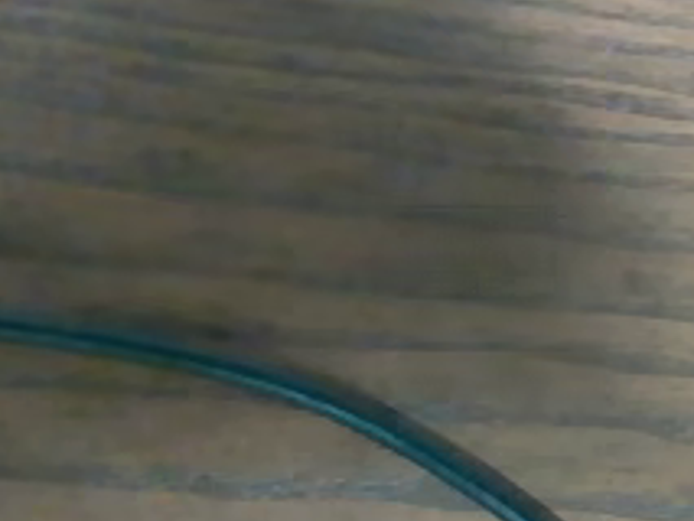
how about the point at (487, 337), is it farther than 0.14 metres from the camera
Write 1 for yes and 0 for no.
1

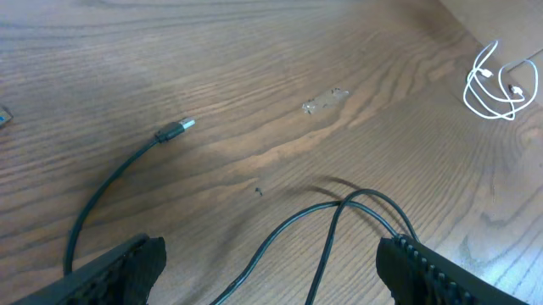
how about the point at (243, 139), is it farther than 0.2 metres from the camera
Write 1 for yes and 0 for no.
1

